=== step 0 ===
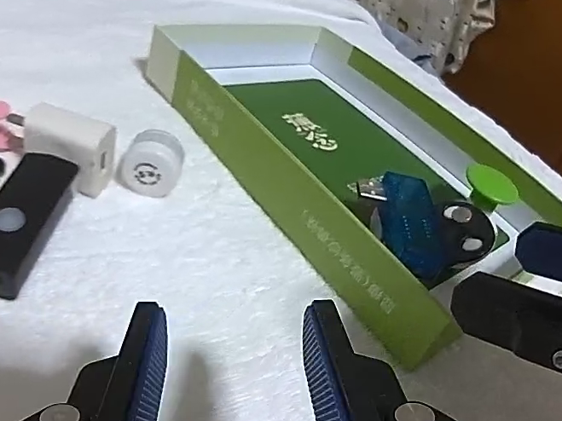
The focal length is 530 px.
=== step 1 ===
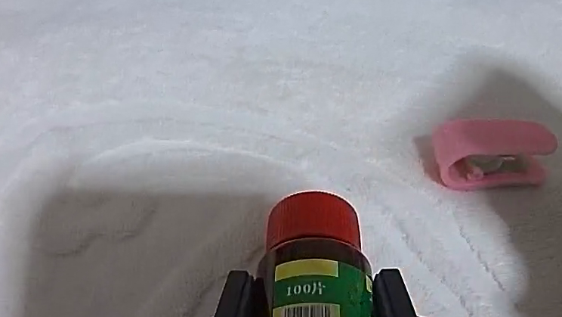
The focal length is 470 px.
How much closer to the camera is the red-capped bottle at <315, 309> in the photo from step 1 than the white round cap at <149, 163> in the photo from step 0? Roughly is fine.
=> 139 millimetres
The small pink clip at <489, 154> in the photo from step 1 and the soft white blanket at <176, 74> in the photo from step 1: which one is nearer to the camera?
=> the small pink clip
